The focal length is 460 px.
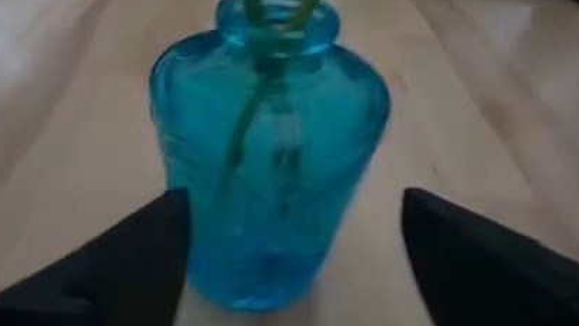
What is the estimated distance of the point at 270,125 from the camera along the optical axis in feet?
0.367

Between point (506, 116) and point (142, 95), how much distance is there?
0.220 meters

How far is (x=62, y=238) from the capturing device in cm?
17.5

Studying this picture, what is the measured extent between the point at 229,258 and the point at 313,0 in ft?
0.258

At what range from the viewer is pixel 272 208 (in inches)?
4.87

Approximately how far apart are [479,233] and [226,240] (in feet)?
0.243

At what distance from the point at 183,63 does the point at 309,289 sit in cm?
9.7

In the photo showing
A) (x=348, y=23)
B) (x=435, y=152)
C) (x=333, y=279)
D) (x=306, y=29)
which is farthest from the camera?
(x=348, y=23)

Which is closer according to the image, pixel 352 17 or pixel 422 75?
pixel 422 75

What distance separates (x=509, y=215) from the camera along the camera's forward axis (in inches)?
8.68

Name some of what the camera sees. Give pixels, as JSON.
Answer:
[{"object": "teal glass vase", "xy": [270, 156]}]

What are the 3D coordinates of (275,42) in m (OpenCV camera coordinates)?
(-0.004, -0.029, 0.109)

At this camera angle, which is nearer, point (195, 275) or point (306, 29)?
point (306, 29)

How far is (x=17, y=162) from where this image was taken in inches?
7.98

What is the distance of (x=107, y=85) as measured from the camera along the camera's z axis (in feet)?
0.854

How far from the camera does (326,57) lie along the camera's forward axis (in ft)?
0.399

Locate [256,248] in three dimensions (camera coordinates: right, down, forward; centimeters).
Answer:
(-1.0, 2.5, 13.7)

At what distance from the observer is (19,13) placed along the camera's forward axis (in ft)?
1.045
